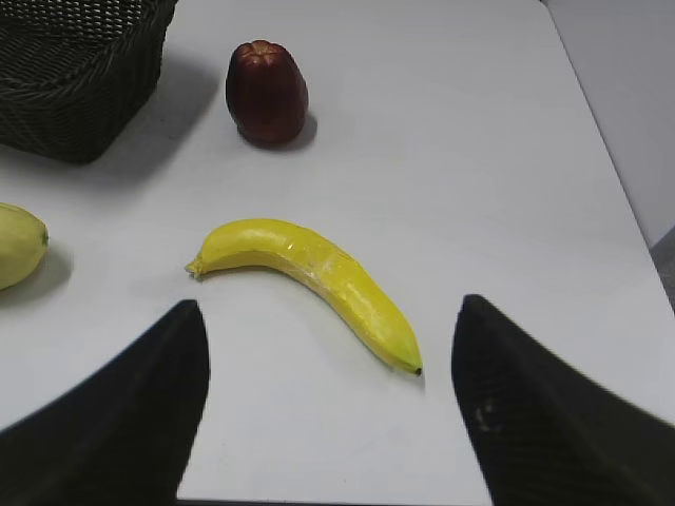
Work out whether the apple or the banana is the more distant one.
apple
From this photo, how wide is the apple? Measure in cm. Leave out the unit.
6.9
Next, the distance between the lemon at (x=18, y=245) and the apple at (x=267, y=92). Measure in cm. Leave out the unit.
20.8
